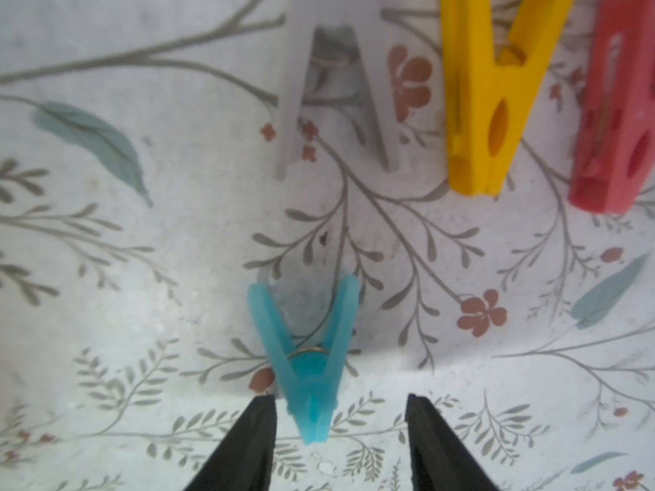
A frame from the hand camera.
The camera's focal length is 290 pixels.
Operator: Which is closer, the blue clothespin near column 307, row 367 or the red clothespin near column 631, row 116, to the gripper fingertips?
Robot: The blue clothespin.
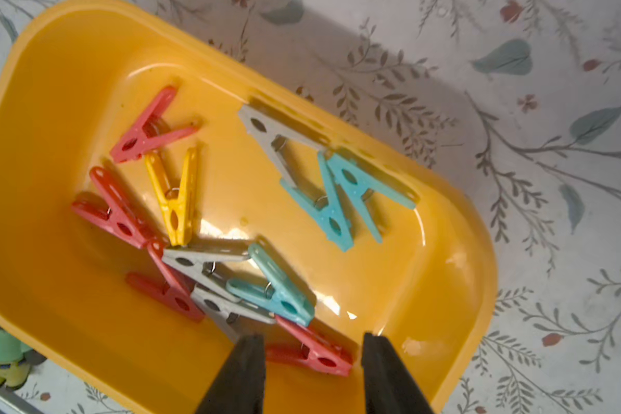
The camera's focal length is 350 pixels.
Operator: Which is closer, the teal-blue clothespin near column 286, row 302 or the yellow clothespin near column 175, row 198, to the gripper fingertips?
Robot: The teal-blue clothespin.
